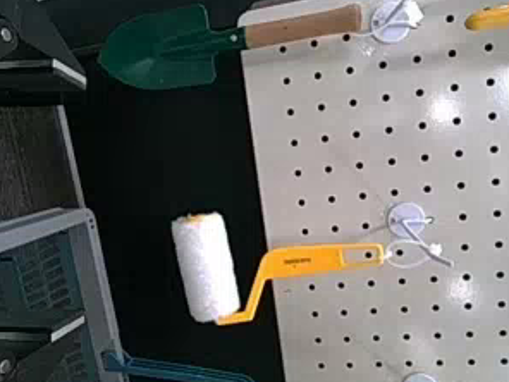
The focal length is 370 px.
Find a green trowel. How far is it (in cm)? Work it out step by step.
Pixel: (160, 50)
Edges: (100, 61), (362, 17)
Size in the image = sqrt((362 - 100)^2 + (61 - 17)^2) = 266 px
Physical size ≈ 20.6 cm
Depth = focal length * physical size / size in the image = 370 * 20.6 / 266 = 28.7 cm
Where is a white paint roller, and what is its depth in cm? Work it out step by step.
Pixel: (198, 231)
Edges: (195, 216), (218, 318)
Size in the image = sqrt((218 - 195)^2 + (318 - 216)^2) = 105 px
Physical size ≈ 8.0 cm
Depth = focal length * physical size / size in the image = 370 * 8.0 / 105 = 28.2 cm
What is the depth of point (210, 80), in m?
0.304
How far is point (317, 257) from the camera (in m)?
0.287
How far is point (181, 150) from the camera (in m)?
0.447
